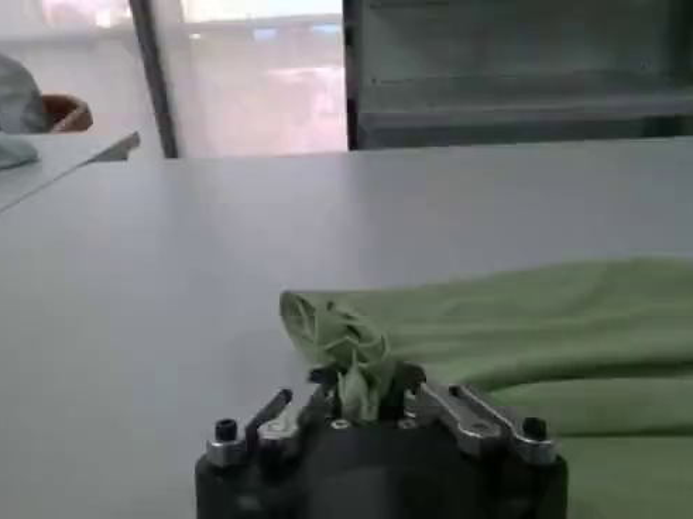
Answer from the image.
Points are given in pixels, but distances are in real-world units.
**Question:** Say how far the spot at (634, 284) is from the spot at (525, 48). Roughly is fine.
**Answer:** 1.3 m.

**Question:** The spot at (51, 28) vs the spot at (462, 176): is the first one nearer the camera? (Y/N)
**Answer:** N.

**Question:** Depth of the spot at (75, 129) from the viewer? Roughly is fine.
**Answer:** 1.3 m.

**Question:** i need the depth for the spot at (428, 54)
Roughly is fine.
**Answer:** 1.4 m.

